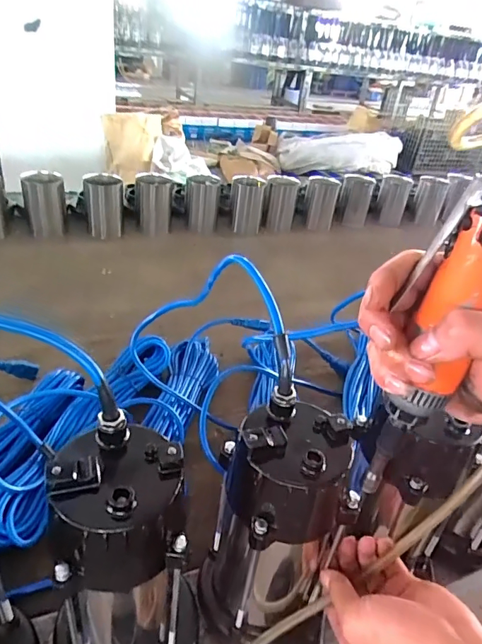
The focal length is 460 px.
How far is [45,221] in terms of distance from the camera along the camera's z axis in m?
1.085

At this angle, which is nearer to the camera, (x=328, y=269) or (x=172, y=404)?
(x=172, y=404)

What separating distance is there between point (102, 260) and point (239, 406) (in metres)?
0.551

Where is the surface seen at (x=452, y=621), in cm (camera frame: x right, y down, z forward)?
(14.5, 20.4, 31.5)

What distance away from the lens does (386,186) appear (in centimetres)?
146.4

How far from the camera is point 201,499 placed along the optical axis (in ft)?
1.808

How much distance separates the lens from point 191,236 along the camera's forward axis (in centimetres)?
124.2

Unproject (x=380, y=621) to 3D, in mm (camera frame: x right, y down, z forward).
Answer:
(97, 207, 319)

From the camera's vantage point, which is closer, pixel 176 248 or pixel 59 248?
pixel 59 248

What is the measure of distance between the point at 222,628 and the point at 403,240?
4.166 feet

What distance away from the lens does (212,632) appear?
0.425 metres

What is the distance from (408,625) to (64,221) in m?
1.066

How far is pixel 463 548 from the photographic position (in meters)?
0.508

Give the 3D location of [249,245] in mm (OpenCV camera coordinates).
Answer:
(23, -215, 1304)

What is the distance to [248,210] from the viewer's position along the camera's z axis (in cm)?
126.3

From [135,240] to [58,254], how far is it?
21.4cm

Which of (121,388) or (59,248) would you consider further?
(59,248)

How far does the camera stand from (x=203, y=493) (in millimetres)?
556

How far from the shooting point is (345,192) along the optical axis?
148.1 centimetres

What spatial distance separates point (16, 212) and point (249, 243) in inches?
24.42

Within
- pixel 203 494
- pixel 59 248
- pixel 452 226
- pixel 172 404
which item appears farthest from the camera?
pixel 59 248

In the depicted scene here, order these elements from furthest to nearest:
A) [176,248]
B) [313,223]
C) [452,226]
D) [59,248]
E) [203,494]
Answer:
[313,223] > [176,248] > [59,248] > [203,494] > [452,226]

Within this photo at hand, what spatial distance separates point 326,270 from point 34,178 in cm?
79.7
